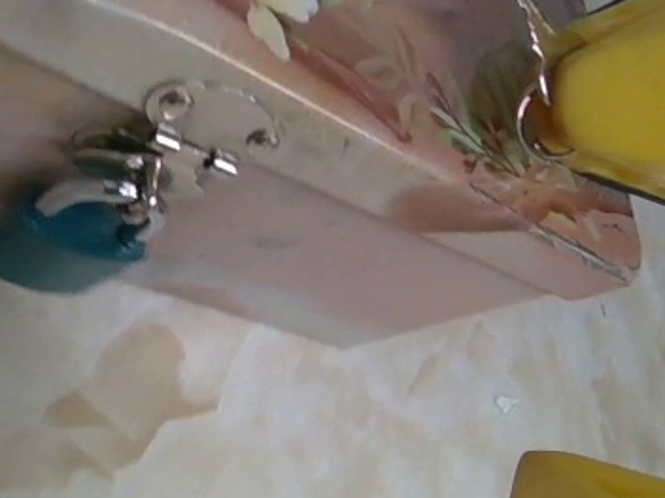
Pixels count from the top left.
> Tell me the distance between the camera and the padlock at column 61, row 251. (in inches) Format: JSON
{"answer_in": 4.9}
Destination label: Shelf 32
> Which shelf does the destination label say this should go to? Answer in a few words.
Shelf 32
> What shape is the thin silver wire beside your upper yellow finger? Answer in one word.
Curved
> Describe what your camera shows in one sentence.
A pinkish box with a floral top and a teal lock hanging from its silver clasp sits on a mottled cream surface, with yellow gripper fingers at the right.
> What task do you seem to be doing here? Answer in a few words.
Probably unlocking a box
